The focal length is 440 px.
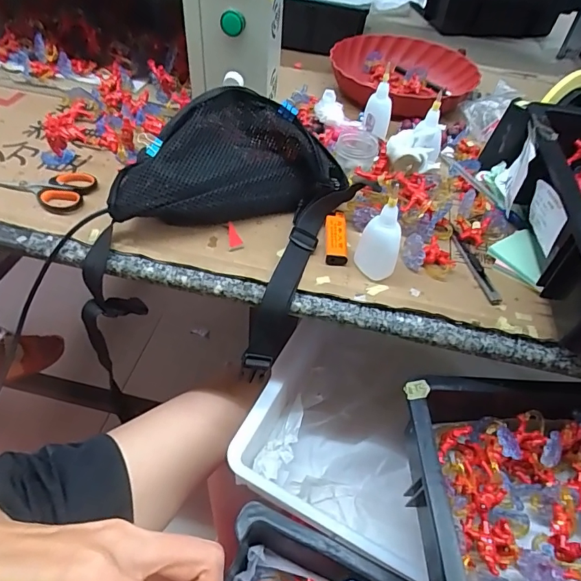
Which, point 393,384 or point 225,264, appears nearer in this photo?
point 225,264

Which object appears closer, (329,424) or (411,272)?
(411,272)

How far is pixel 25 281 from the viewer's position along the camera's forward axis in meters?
1.212

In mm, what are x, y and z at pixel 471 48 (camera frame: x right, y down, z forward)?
(452, -605, 1093)

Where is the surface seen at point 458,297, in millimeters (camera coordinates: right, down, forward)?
(171, 7, 446)

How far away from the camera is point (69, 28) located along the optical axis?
745 mm

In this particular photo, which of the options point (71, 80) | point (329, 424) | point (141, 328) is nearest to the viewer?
point (329, 424)

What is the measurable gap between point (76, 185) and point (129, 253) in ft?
0.449

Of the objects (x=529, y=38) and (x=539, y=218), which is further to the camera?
(x=529, y=38)

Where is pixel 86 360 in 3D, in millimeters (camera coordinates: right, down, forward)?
(-519, 177, 1111)

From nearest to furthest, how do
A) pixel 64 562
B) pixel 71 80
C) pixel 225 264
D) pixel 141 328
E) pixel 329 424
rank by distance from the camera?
pixel 64 562
pixel 225 264
pixel 329 424
pixel 71 80
pixel 141 328

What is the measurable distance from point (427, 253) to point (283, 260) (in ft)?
0.503

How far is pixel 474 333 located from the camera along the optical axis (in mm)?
427

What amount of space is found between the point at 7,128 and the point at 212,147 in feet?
1.192

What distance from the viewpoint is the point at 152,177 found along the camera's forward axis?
45.8cm

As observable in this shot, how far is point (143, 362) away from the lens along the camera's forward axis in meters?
1.333

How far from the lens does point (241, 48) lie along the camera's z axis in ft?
1.859

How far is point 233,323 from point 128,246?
2.799ft

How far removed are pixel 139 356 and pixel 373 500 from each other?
3.188ft

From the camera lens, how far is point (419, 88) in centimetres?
78.7

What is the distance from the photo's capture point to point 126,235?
48.2 cm

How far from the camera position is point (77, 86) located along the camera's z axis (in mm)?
673

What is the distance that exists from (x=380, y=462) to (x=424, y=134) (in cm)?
42.7
